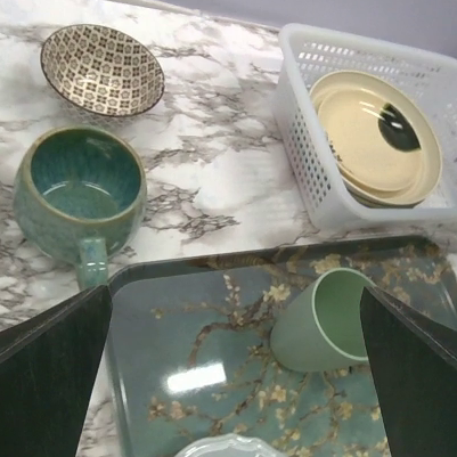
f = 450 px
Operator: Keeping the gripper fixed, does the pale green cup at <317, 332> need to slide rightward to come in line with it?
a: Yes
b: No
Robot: b
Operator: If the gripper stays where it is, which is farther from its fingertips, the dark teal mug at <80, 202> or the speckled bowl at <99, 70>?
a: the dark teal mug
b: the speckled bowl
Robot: b
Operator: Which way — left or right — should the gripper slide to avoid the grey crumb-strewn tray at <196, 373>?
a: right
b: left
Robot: a
